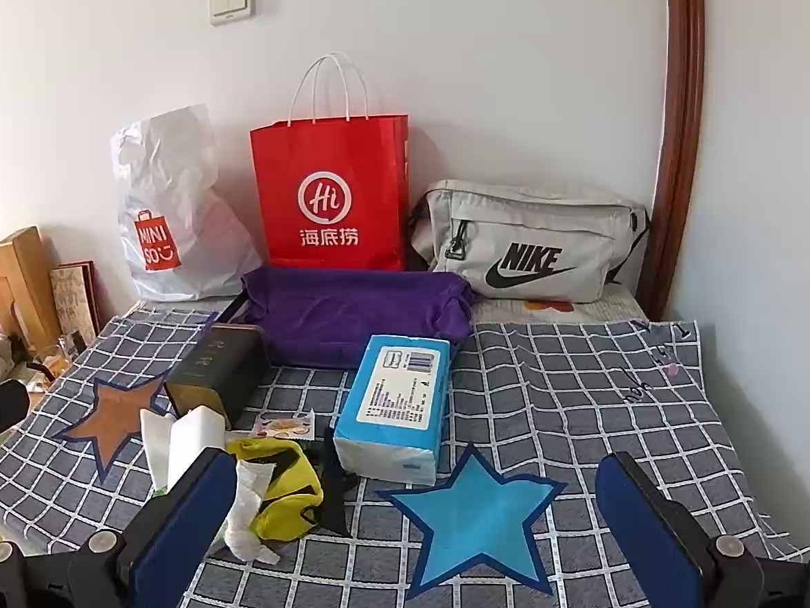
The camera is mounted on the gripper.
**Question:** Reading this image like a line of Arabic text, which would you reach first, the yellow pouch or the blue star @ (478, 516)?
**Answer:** the blue star

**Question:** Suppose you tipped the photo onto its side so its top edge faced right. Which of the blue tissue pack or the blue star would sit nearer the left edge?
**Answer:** the blue star

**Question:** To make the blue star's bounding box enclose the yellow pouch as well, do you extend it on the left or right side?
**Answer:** left

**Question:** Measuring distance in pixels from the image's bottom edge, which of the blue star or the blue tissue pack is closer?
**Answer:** the blue star

